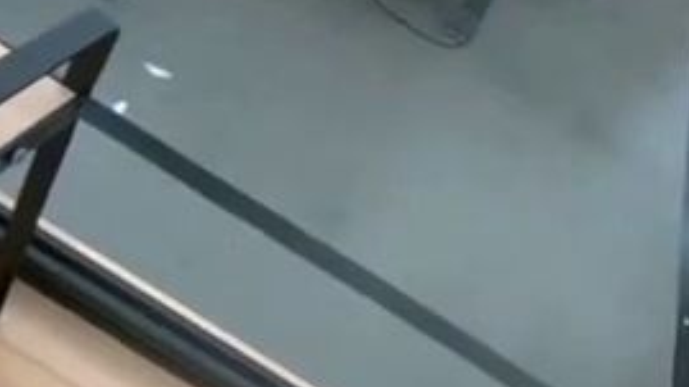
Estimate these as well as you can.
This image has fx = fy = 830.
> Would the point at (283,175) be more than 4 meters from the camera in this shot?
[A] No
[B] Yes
[A]
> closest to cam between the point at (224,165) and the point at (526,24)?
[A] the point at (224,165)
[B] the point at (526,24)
[A]
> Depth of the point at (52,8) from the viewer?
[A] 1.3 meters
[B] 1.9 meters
[B]
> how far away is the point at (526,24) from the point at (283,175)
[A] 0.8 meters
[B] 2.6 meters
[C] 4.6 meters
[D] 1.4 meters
[D]
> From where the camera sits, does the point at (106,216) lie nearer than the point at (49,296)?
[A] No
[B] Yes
[A]
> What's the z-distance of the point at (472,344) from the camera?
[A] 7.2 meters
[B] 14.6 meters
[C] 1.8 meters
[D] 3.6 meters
[C]
